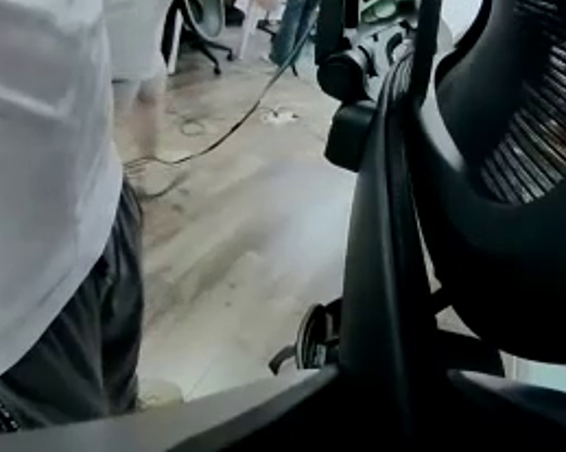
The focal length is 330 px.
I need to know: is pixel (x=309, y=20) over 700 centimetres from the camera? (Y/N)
N.
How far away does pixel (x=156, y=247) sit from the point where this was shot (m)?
Estimated at 1.512 metres.
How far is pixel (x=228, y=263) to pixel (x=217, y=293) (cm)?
Looks like 16.9 centimetres.
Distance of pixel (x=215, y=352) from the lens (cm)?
124.4 centimetres.
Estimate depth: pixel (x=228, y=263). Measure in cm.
154.3 centimetres.
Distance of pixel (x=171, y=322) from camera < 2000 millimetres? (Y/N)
Y.
